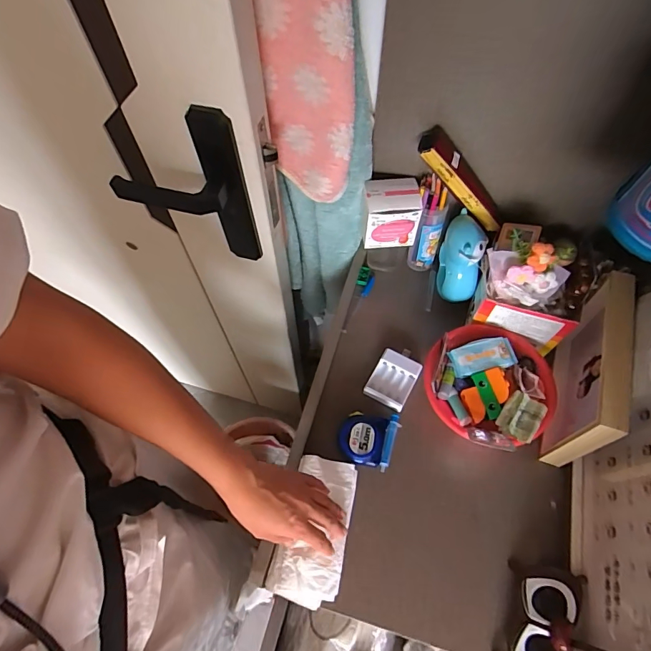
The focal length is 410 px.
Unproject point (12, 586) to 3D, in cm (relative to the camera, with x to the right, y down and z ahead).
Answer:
(-17.7, 14.7, 23.2)

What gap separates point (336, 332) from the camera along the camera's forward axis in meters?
0.668

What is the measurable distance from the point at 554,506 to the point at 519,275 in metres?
0.305

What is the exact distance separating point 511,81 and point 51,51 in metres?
0.501

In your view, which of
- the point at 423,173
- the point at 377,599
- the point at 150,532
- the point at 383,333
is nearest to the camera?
the point at 150,532

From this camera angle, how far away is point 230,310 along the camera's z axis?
78.0 centimetres

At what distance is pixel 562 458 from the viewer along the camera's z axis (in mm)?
529

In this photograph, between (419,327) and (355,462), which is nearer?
(355,462)

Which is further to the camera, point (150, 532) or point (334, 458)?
point (334, 458)

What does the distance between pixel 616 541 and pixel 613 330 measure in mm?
242

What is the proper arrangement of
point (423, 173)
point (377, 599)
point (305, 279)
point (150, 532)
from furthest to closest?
1. point (305, 279)
2. point (423, 173)
3. point (377, 599)
4. point (150, 532)

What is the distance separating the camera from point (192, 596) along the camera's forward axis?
0.419 metres

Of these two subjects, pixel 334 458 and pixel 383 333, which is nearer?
pixel 334 458

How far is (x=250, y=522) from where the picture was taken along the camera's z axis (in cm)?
43.0

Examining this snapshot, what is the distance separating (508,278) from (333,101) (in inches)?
12.05

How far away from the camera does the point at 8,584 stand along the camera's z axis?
23.0 cm

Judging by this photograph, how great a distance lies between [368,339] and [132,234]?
40.8 cm

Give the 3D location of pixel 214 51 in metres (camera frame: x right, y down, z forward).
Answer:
(-0.096, -0.238, 0.362)

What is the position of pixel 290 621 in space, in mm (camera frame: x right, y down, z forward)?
(-46, 391, 541)

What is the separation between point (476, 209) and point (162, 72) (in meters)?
0.433

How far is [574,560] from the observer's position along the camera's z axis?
1.596ft

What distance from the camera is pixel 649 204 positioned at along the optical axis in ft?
1.178

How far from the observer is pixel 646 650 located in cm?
36.6
